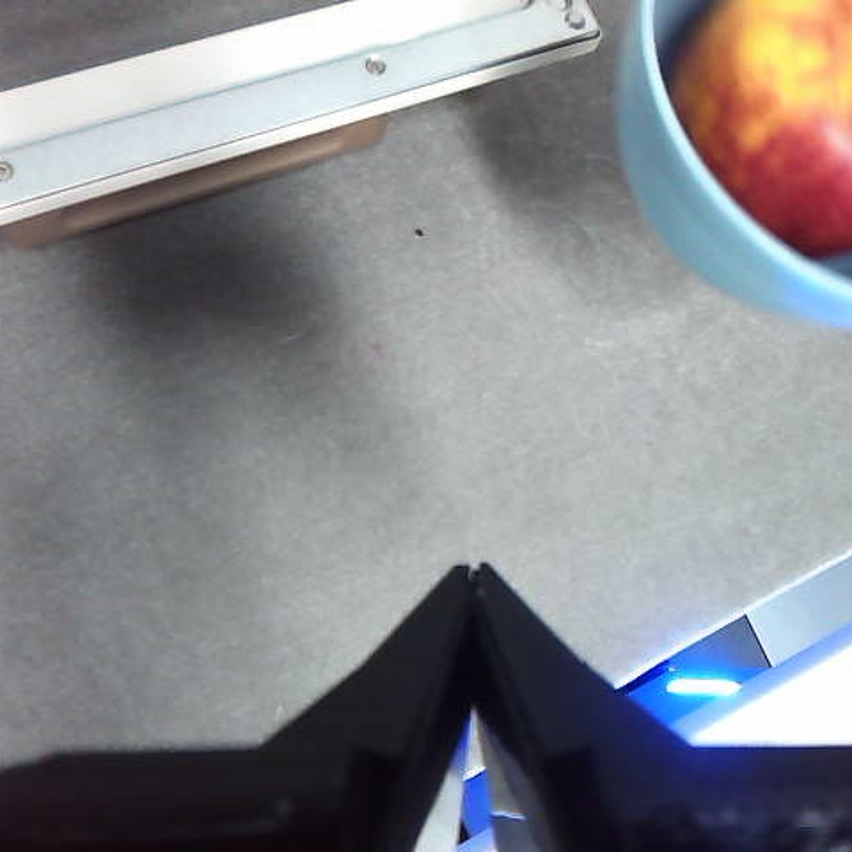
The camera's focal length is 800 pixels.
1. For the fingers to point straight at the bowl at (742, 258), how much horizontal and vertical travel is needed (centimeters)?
Right: 7.6cm; up: 3.6cm.
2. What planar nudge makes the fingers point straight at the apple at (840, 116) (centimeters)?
Right: 10.1cm; up: 7.3cm.
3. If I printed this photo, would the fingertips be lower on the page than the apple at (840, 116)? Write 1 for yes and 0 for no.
1.
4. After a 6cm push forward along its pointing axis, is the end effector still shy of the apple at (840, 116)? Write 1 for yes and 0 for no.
1
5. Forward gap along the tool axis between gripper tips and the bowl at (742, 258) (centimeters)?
12.7cm.
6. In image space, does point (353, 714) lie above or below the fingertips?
Below.
